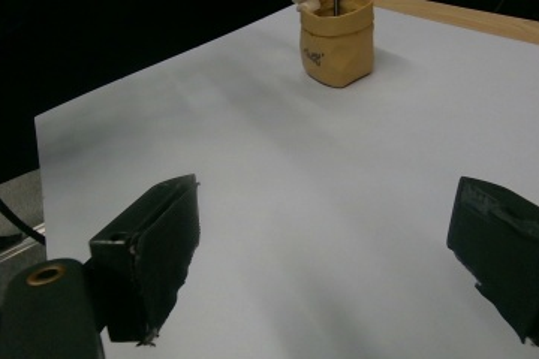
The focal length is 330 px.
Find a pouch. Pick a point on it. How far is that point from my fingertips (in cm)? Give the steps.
Where the fingertips would meet: pixel (317, 198), depth ~ 11.2 cm
Pouch: pixel (336, 41), depth ~ 31.8 cm
Ahead = object depth - fingertip depth = 31.8 - 11.2 = 20.6 cm
Right of the fingertips ~ 3.5 cm
Down from the fingertips ~ -14.2 cm
Distance = sqrt(ahead**2 + right**2 + down**2) = sqrt(20.6**2 + 3.5**2 + (-14.2)**2) = 25.3 cm
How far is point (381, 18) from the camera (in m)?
0.458
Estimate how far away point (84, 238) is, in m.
0.269
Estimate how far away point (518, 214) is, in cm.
6.9
